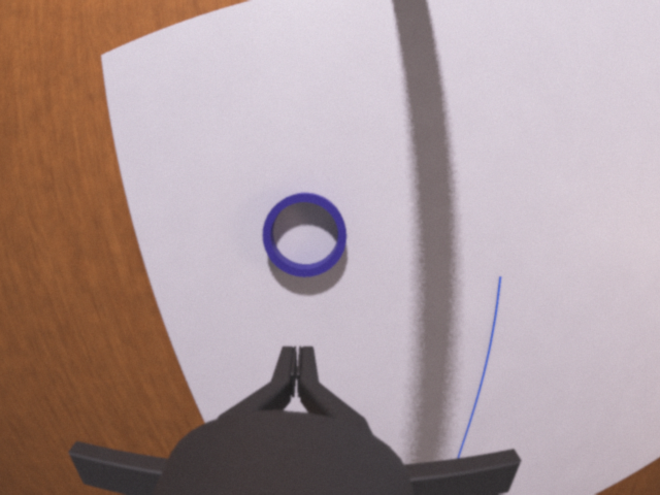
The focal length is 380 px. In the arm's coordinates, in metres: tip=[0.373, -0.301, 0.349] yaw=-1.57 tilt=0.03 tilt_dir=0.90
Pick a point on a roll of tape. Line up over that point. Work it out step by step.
Roll of tape: pixel (298, 266)
Going straight down, the gripper lands at: (315, 232)
Error right in the picture: about -0.019 m
Error up in the picture: about -0.037 m
Picture right, in the arm's axes = (cos(yaw), sin(yaw)) = (cos(-1.57), sin(-1.57)) = (0.001, -1.000)
Picture up, in the arm's axes = (-sin(yaw), cos(yaw)) = (1.000, 0.001)
Move = error right * picture right + error up * picture up = -0.019 * (0.001, -1.000) + (-0.037) * (1.000, 0.001) = (-0.037, 0.019) m
Target = tip + move = (0.373, -0.301) + (-0.037, 0.019) = (0.336, -0.282) m
Distance to move = sqrt((-0.037)^2 + 0.019^2) = 0.042 m
Lined up to begin with (within 0.02 m)? 0.042 >= 0.02, so no
